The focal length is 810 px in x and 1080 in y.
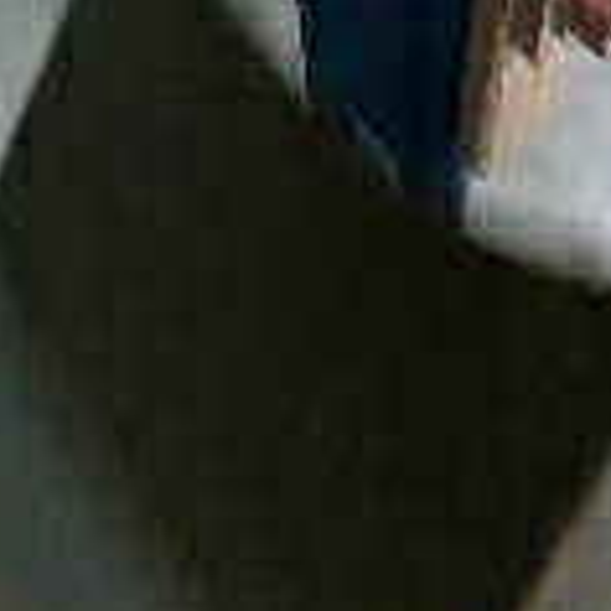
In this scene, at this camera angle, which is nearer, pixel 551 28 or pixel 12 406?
pixel 551 28

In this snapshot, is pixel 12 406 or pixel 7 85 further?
pixel 7 85

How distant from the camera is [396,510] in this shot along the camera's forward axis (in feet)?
0.367

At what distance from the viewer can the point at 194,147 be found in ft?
0.452

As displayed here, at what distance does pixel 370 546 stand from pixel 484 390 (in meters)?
0.023

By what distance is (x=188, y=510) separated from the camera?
133 millimetres

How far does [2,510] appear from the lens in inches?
4.55

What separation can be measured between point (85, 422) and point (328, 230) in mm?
52

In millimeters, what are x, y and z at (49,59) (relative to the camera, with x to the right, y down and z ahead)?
(-51, -37, 162)

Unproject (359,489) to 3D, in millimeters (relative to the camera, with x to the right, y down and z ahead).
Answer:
(8, 19, 115)

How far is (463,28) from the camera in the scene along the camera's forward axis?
114 millimetres

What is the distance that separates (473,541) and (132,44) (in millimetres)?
90

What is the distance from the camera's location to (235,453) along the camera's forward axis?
12.8 centimetres

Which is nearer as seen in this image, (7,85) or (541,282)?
(541,282)

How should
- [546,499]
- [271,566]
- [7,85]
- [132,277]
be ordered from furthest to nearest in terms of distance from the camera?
[7,85] → [132,277] → [271,566] → [546,499]

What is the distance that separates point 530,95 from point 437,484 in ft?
0.149

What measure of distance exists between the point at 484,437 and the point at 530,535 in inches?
0.42

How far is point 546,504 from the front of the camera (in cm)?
10.1

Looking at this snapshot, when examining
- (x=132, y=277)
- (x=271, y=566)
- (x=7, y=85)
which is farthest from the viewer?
(x=7, y=85)

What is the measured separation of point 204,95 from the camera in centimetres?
13.7

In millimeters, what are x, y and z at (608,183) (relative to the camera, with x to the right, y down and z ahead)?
(147, -44, 384)

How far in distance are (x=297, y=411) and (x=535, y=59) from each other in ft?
0.169

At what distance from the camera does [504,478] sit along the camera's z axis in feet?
0.340
